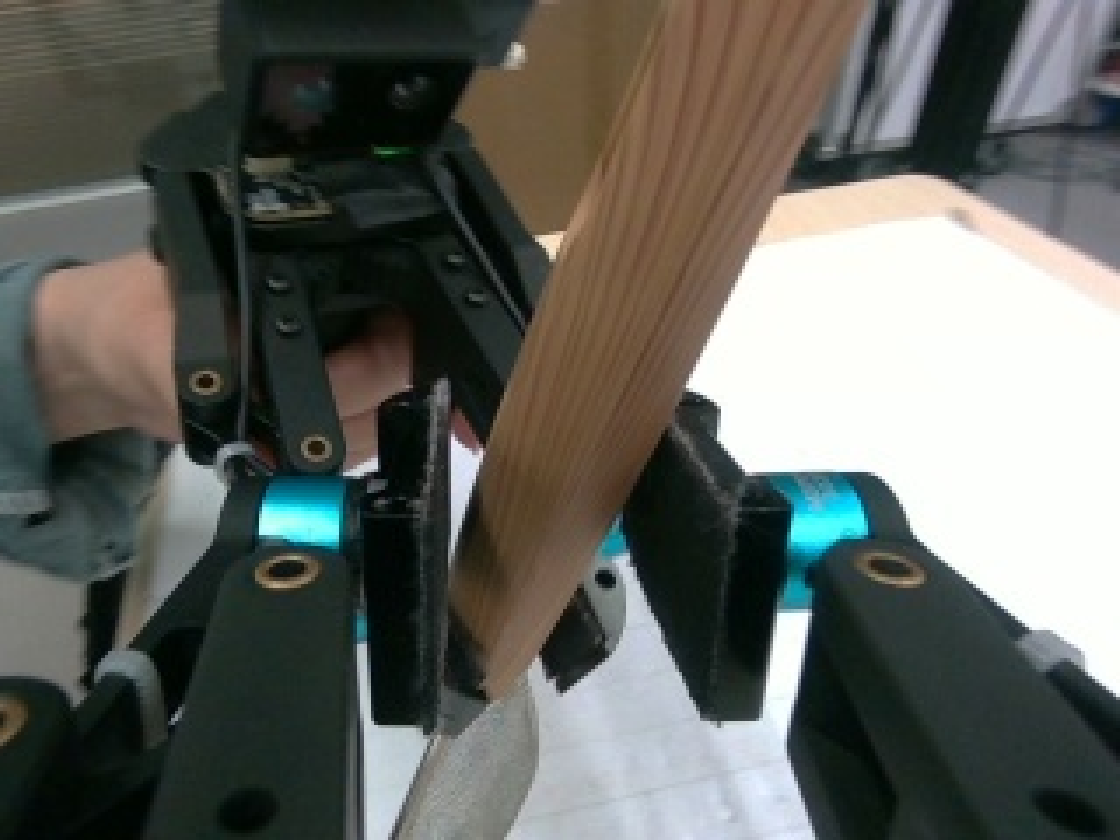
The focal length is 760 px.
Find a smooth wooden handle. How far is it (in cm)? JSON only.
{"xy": [743, 57], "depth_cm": 6.2}
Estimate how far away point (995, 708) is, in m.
0.052
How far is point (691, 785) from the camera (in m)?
0.237
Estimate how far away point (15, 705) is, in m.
0.054
